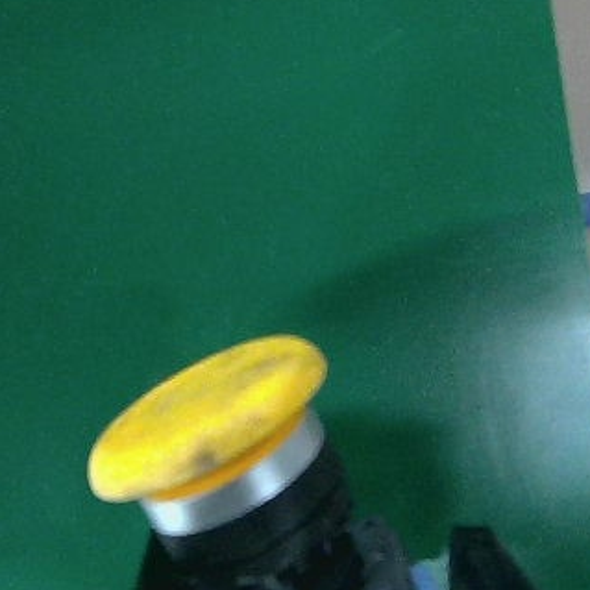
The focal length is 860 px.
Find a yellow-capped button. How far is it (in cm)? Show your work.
Position in the image: (221, 415)
Endpoints: (94, 492), (322, 355)
Apparent size = sqrt((322 - 94)^2 + (492 - 355)^2) = 266 px
Real size: about 4.3 cm
Depth = focal length * real size / apparent size = 860 * 4.3 / 266 = 13.9 cm
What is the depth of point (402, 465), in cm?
17.0
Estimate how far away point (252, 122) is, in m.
0.169
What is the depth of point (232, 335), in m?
0.169
